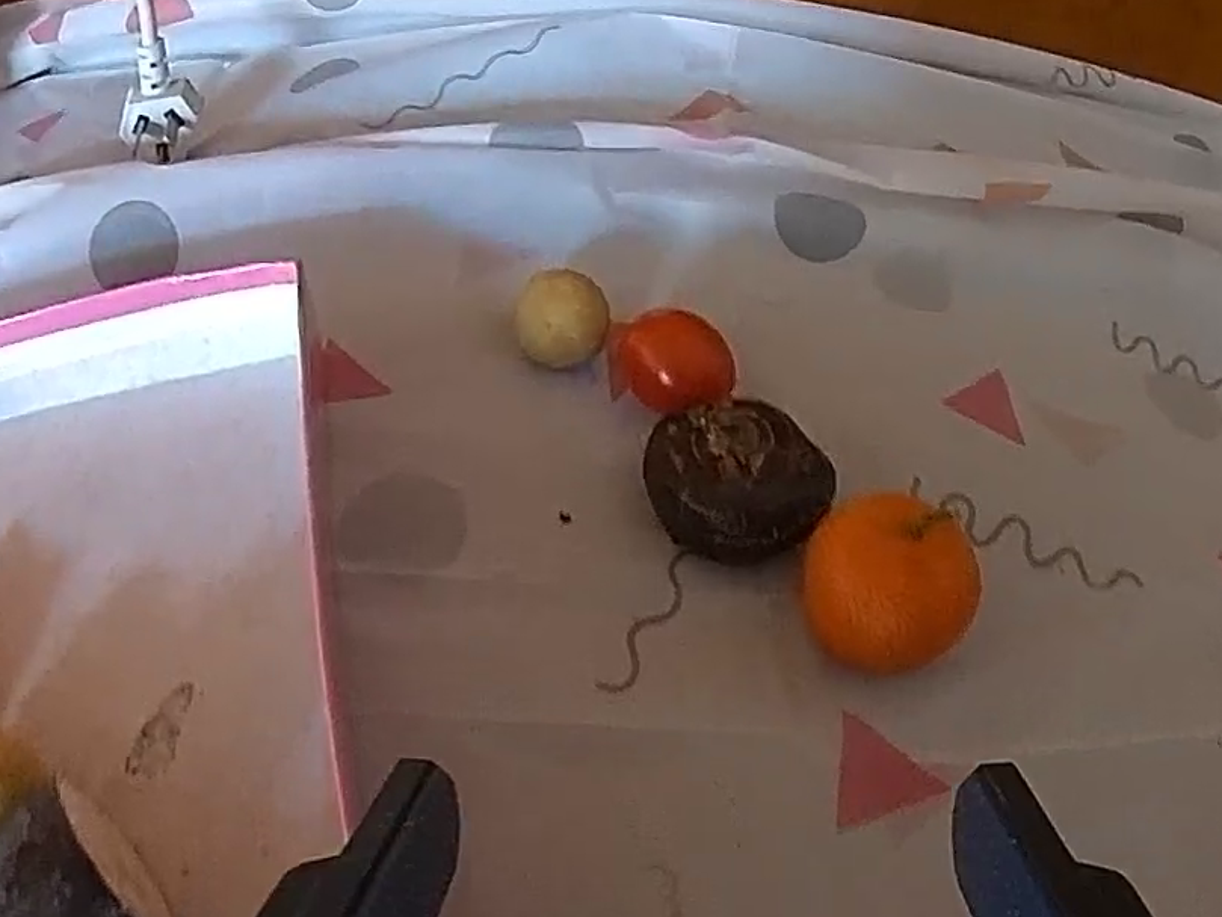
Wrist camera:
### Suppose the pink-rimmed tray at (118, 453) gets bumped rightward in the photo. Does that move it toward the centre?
Yes.

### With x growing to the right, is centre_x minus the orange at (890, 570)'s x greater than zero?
No.

